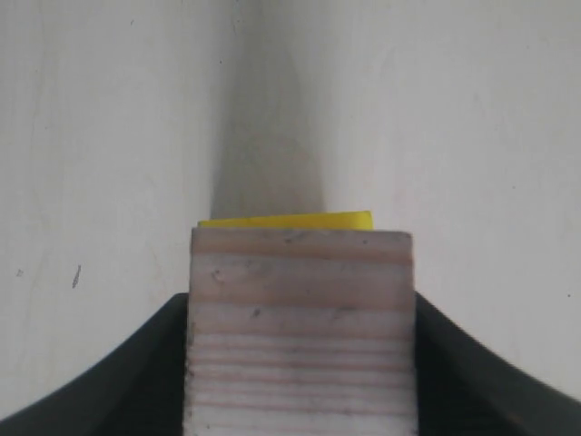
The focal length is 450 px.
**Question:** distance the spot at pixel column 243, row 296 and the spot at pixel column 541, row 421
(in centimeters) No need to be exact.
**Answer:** about 6 cm

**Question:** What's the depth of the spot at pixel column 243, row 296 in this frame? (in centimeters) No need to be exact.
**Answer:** about 10 cm

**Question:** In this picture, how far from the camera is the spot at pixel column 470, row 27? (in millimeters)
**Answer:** about 329 mm

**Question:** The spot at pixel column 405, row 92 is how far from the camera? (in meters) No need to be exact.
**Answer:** about 0.32 m

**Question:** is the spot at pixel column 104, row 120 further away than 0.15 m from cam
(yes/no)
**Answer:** yes

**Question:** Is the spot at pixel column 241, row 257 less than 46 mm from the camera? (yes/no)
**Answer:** no

